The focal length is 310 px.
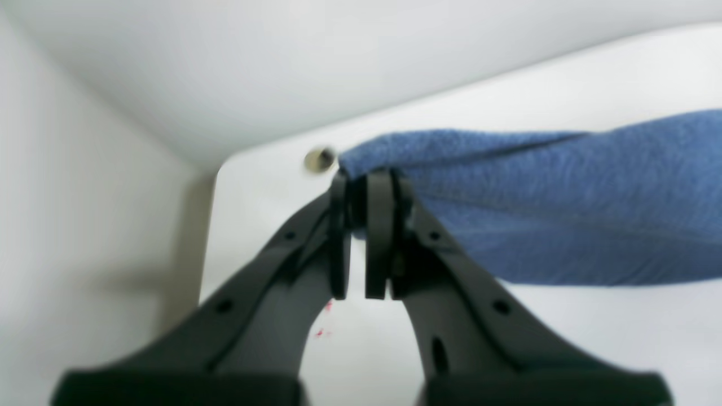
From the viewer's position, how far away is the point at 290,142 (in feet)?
1.920

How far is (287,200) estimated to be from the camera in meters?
0.528

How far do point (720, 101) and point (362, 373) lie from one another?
56.7cm

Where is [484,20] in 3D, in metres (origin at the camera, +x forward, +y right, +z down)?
(0.477, 0.184, -0.292)

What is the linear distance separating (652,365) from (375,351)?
28.3 cm

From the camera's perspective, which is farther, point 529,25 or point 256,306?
point 529,25

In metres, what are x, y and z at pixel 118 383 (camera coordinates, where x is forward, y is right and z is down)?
(0.039, -0.032, 0.023)

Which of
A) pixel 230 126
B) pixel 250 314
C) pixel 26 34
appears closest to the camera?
pixel 250 314

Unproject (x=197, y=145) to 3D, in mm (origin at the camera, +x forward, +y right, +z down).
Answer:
(639, -355, -128)

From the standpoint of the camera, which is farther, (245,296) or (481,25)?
(481,25)

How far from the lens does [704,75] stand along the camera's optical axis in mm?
402

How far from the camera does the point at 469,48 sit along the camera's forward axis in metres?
0.515

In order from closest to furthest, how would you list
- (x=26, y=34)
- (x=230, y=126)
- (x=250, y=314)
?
(x=250, y=314) < (x=26, y=34) < (x=230, y=126)

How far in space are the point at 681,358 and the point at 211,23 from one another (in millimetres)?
687

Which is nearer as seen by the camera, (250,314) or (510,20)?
(250,314)

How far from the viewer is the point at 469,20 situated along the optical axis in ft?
1.558

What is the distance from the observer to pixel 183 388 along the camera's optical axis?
3.8 centimetres

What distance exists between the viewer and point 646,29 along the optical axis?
19.09 inches

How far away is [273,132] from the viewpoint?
0.630 meters

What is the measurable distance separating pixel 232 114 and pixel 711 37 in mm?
770

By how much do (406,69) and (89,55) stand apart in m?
0.489

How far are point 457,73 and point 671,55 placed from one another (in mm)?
301

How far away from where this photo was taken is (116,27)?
16.66 inches
